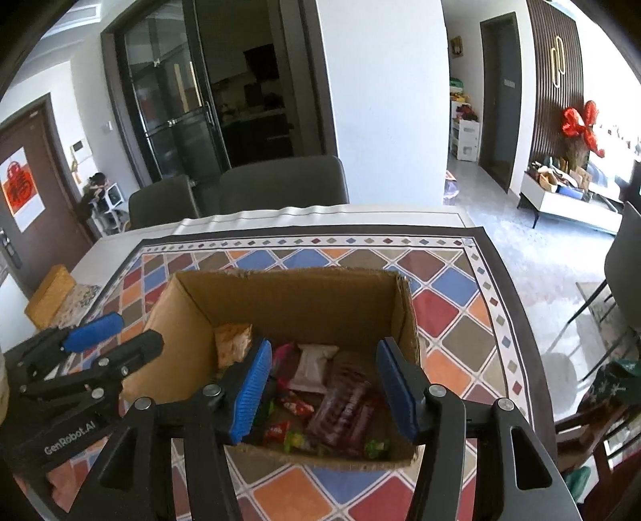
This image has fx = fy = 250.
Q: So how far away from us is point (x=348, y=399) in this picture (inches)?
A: 9.6
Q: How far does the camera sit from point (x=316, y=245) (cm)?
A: 48.7
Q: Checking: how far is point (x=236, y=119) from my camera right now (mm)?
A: 2739
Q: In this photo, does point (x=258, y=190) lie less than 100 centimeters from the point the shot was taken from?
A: Yes.
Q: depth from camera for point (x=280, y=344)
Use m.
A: 0.301
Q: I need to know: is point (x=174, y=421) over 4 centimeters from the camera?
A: Yes.
